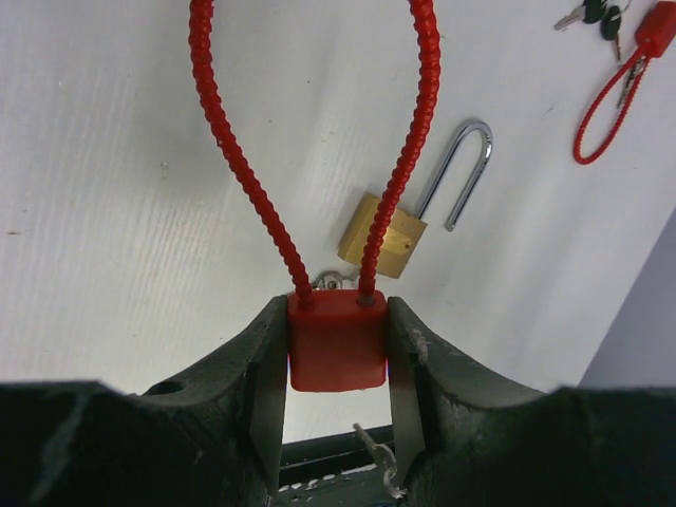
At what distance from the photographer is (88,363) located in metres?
0.213

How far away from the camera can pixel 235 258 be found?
23.4 cm

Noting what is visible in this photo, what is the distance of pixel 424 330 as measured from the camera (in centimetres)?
10.9

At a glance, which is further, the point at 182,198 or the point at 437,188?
the point at 437,188

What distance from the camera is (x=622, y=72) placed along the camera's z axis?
351 millimetres

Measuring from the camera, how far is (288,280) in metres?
0.260

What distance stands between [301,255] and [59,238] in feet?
0.413

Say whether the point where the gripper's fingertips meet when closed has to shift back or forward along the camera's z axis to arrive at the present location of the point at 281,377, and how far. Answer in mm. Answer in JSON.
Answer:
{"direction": "back", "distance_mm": 30}

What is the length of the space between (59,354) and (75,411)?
0.211 m

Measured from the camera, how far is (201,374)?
0.082 m

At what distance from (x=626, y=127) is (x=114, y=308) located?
0.471 metres

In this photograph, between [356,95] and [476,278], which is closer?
[356,95]

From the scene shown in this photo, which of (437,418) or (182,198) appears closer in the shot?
(437,418)

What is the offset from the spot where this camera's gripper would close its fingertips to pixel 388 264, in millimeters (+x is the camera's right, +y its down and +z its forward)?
(32, -11, 131)

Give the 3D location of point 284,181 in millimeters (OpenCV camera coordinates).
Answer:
(-34, -40, 232)

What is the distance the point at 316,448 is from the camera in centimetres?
34.7

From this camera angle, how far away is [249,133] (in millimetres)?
211

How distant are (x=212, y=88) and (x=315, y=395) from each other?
0.844ft

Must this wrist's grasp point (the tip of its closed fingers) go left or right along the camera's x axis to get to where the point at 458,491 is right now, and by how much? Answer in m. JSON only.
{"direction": "right", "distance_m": 0.020}

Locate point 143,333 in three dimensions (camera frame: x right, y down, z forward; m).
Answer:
(-0.109, 0.044, 0.222)

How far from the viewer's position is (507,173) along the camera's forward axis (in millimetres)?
335

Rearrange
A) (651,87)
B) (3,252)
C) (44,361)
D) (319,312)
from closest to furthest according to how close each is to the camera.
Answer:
(319,312) < (3,252) < (44,361) < (651,87)

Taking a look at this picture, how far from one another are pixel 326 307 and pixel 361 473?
32.2 centimetres

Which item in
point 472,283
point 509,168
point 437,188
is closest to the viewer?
point 437,188

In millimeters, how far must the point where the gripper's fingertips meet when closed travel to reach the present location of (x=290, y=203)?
106

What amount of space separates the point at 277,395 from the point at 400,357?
35 millimetres

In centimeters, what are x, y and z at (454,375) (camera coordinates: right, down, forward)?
(2.1, 2.4, 8.0)
